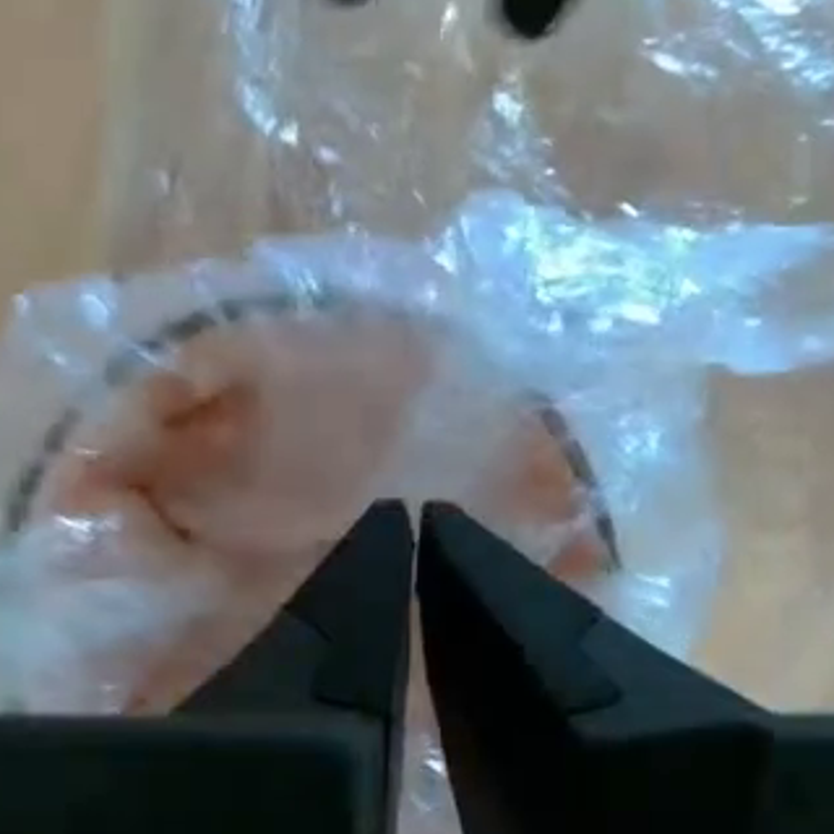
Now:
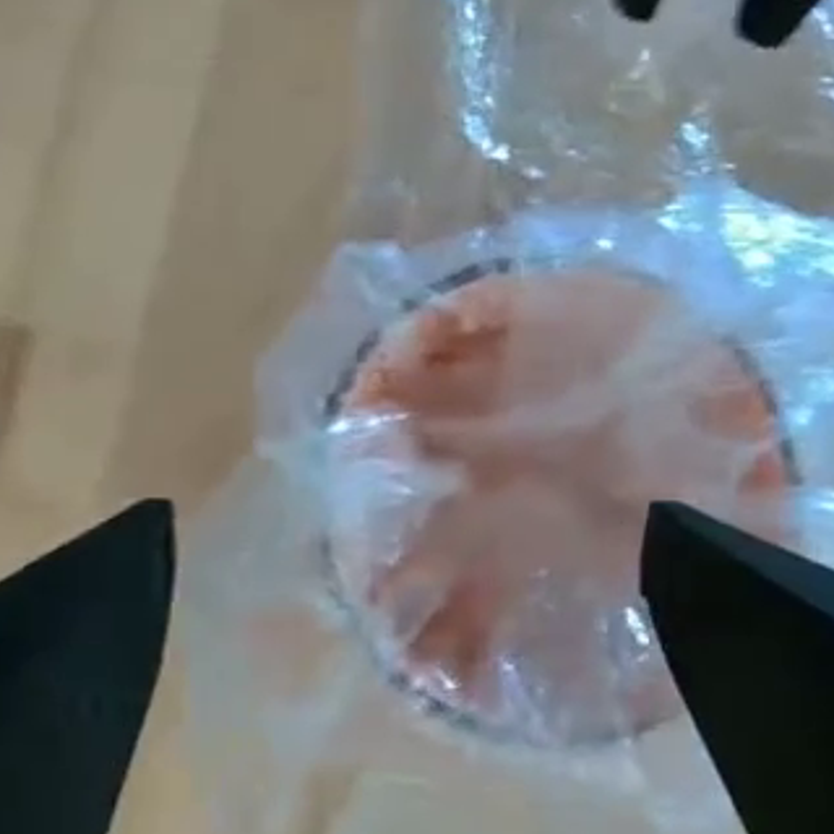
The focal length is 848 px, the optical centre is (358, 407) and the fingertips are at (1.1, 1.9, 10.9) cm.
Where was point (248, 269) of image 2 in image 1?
out of view
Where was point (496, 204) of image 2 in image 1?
[285, 195]
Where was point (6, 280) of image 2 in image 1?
out of view
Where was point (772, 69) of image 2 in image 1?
[590, 29]
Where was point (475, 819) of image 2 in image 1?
out of view
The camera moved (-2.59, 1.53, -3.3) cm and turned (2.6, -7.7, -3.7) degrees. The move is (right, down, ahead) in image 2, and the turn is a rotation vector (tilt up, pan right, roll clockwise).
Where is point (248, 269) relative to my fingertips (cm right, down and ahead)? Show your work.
Match in image 1: out of view, so can't triangulate
Depth by eye ≈ 24.2 cm
Right of the camera = (x − centre x) × depth ÷ focal length = (248 − 358) × 24.2 ÷ 848 = -3.1 cm
Down from the camera = (y − centre y) × depth ÷ focal length = (269 − 407) × 24.2 ÷ 848 = -3.9 cm
Offset = (right, down, depth) − fingertips = (-3.1, -3.9, 24.2) − (1.1, 1.9, 10.9) = (-4.2, -5.8, 13.3) cm
Between the fingers? no
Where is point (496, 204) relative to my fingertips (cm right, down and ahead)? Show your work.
Match in image 1: (285, 195)
Lens distortion: small
Corrected for the turn = (285, 195) rotated by (-2.6, 7.7, 3.7) degrees = (412, 235)
Disparity in x = 412 − 496 = -84 px
Pixels from centre = 412 − 358 = 54 px
Depth = (focal length × move right − pixels from centre × move ahead) ÷ disparity = (848 × (-2.59) − 54 × (-3.3)) ÷ (-84) = (-2196.32 − (-178.2)) ÷ (-84) = -2018.12 ÷ (-84) = 24.0 cm
Right of the camera = (x − centre x) × depth ÷ focal length = (496 − 358) × 24.0 ÷ 848 = 3.9 cm
Down from the camera = (y − centre y) × depth ÷ focal length = (204 − 407) × 24.0 ÷ 848 = -5.7 cm
Offset = (right, down, depth) − fingertips = (3.9, -5.7, 24.0) − (1.1, 1.9, 10.9) = (2.8, -7.6, 13.1) cm
Between the fingers? no
